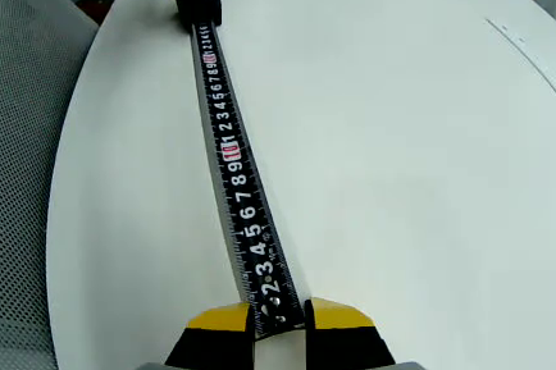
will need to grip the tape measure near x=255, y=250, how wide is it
Best guess: 2.7 cm.

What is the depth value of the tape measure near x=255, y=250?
The camera is 12.9 cm from the tape measure near x=255, y=250.

